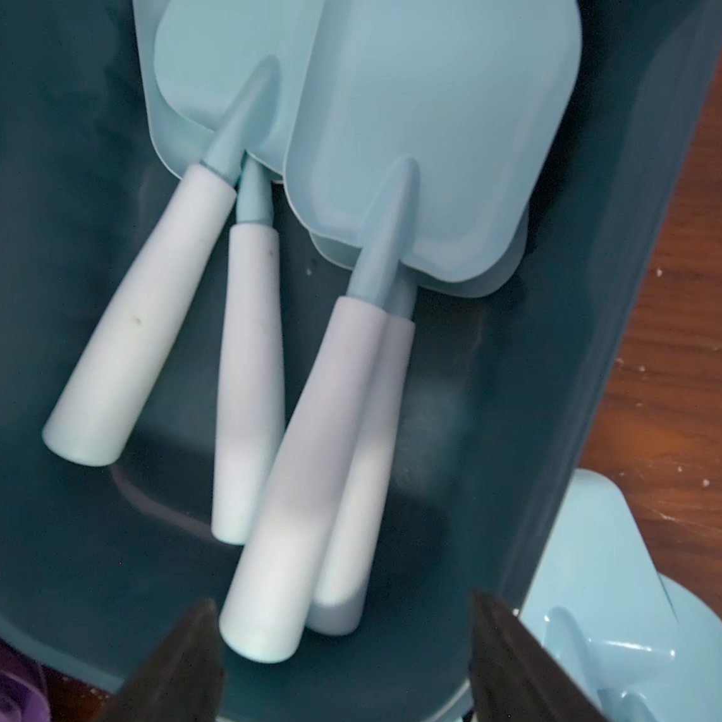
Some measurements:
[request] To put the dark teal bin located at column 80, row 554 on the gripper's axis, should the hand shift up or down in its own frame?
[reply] down
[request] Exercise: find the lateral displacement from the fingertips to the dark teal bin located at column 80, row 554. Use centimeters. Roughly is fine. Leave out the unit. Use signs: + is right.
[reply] -9
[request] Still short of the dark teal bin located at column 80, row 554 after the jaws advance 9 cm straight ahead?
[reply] no
